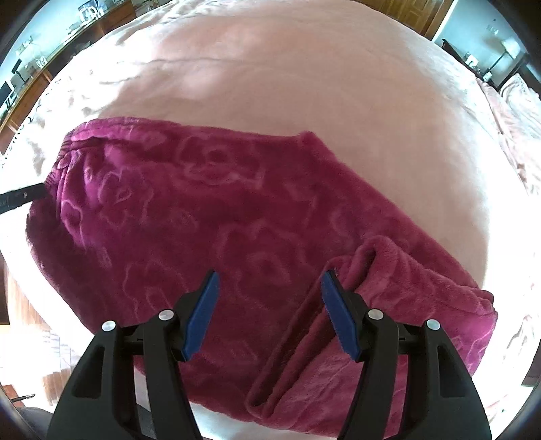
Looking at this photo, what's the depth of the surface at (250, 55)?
297 mm
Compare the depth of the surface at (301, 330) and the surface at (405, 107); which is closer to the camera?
The surface at (301, 330)
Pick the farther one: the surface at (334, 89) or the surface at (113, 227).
The surface at (334, 89)
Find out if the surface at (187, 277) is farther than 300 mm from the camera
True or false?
False
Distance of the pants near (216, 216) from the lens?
217 mm
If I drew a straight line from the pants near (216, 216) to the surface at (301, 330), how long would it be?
152 mm
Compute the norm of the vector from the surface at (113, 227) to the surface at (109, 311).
112 mm
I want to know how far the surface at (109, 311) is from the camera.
199 mm
